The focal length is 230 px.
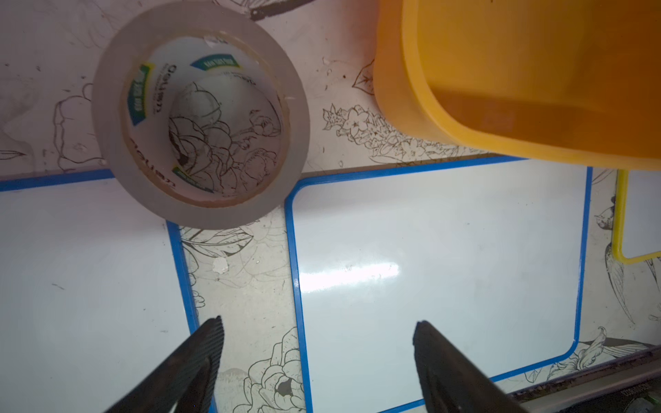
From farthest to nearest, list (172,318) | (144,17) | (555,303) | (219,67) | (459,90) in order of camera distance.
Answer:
(555,303)
(459,90)
(172,318)
(219,67)
(144,17)

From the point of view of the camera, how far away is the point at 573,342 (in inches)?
10.13

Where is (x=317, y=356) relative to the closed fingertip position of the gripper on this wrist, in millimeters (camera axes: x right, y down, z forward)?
(-2, 73, 102)

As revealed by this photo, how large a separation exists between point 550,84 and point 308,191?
0.783 ft

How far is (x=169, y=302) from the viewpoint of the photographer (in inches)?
6.61

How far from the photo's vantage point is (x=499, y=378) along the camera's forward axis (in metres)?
0.242

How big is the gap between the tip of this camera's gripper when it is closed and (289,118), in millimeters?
99

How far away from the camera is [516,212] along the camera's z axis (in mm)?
222

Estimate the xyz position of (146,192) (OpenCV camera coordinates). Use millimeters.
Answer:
(-86, -4, 115)

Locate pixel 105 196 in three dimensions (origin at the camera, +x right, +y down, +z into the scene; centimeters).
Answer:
(-14.1, -0.4, 15.3)

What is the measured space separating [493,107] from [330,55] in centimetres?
14.8

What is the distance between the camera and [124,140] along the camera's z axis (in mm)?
112

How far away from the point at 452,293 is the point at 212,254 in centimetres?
21.5

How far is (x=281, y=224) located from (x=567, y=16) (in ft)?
0.999

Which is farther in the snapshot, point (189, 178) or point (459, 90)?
point (459, 90)

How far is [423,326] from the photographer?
0.090m

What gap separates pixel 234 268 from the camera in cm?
17.6

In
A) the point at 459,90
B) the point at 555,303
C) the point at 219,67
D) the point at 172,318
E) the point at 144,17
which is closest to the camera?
the point at 144,17

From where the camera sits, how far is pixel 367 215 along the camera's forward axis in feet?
0.629

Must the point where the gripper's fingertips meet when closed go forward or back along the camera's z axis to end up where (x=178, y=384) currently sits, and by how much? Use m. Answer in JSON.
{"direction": "back", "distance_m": 0.030}

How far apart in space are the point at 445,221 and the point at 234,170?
182 millimetres

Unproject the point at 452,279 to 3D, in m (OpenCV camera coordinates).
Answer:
(0.124, 0.067, 0.216)

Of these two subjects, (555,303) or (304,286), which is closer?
(304,286)

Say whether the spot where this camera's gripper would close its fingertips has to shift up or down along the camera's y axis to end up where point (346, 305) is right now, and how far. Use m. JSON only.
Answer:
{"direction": "down", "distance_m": 0.032}

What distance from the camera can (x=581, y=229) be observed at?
0.789 ft

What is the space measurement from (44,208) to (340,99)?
208 mm

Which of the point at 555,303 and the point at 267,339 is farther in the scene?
the point at 555,303
